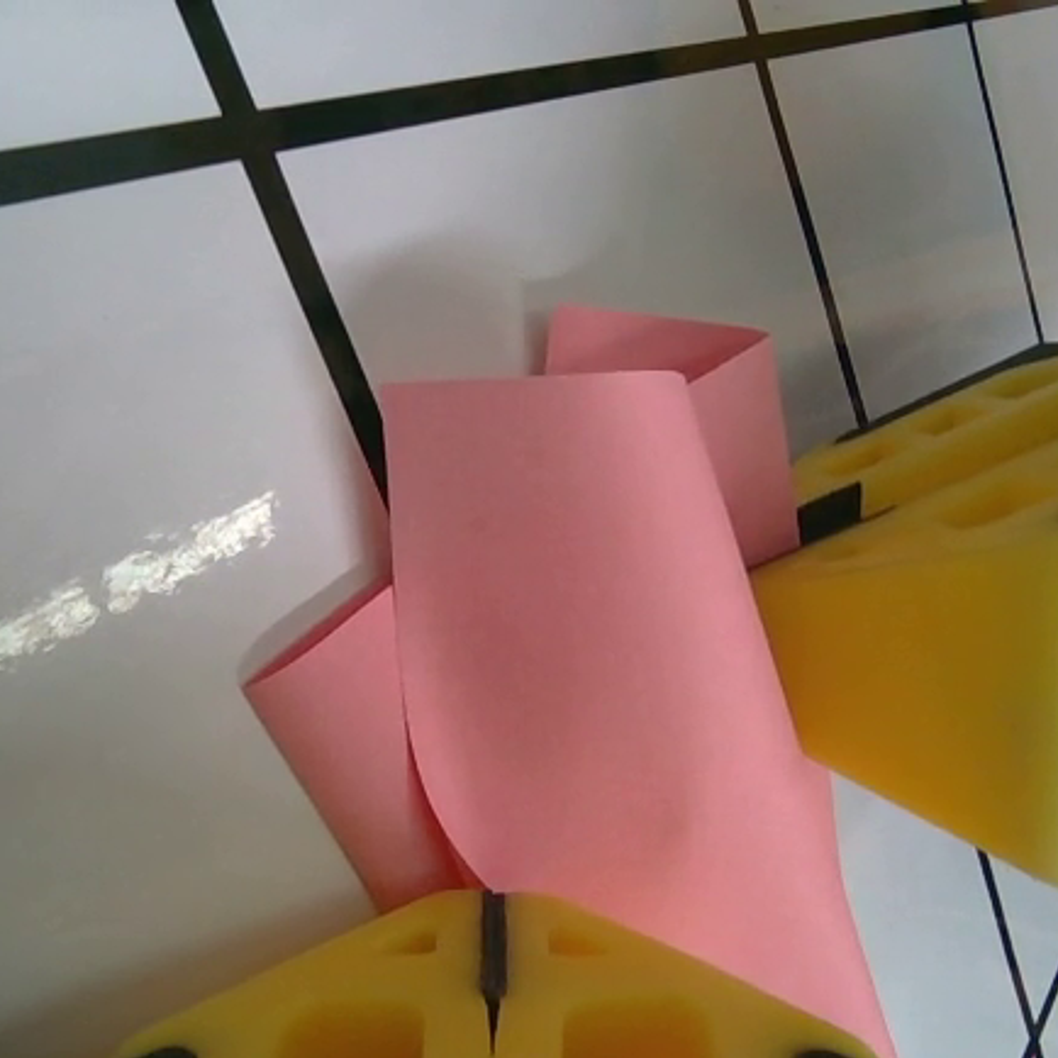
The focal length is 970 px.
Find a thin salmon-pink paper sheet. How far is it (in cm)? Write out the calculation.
Position in the image: (547, 713)
Endpoints: (291, 763), (776, 679)
Apparent size = sqrt((776 - 291)**2 + (763 - 679)**2) = 492 px
Actual size ~ 5.1 cm
Distance = focal length * actual size / apparent size = 970 * 5.1 / 492 = 10.1 cm
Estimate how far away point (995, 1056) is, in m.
0.187
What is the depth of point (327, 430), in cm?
9.3
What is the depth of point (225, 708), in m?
0.083
